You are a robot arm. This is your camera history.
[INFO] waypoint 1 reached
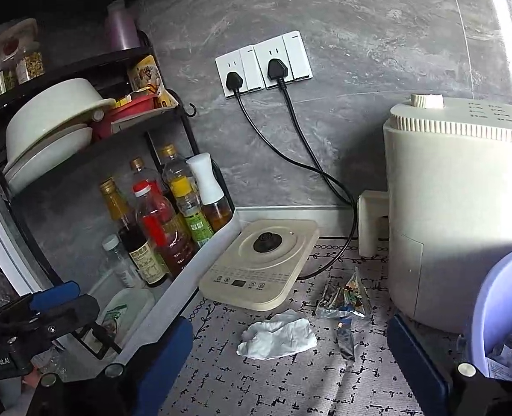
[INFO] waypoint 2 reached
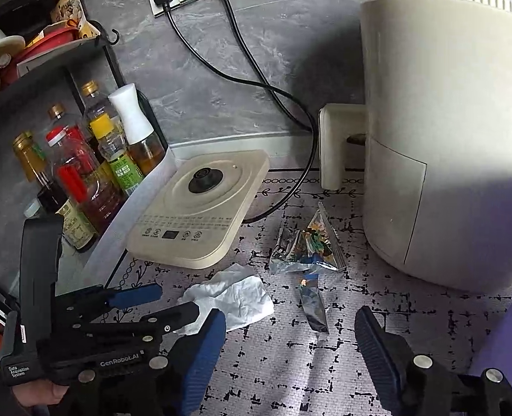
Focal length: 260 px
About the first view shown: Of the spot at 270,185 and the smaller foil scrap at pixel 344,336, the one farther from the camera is the spot at 270,185.
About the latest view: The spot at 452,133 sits 11.9 cm from the camera.
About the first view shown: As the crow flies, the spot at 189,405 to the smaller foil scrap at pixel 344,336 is 22.7 cm.
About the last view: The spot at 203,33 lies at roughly 32.9 cm from the camera.
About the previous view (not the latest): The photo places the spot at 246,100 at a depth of 47.4 cm.
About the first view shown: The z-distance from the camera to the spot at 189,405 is 26.5 cm.
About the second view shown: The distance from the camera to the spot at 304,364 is 19.3 cm.
